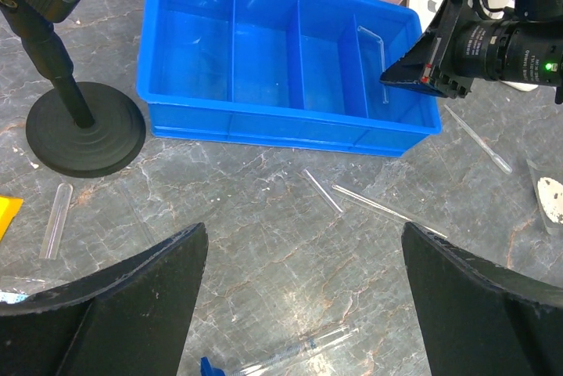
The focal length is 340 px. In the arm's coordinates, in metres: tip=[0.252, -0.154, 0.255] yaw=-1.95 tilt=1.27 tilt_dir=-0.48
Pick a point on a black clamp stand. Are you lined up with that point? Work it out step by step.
Black clamp stand: pixel (85, 129)
Where the gripper would land, going straight down: (236, 284)
Error right in the image ≈ -0.170 m
Error up in the image ≈ 0.150 m
Image right, in the arm's axes = (cos(yaw), sin(yaw)) = (cos(-1.95), sin(-1.95)) = (-0.370, -0.929)
Image up, in the arm's axes = (-sin(yaw), cos(yaw)) = (0.929, -0.370)
Move = error right × image right + error up × image up = -0.170 × (-0.370, -0.929) + 0.150 × (0.929, -0.370) = (0.202, 0.102) m
Target = tip + move = (0.252, -0.154) + (0.202, 0.102) = (0.454, -0.052) m
Distance to move = √(0.202² + 0.102²) = 0.226 m
Lined up (within 0.02 m)? 0.226 ≥ 0.02, so no
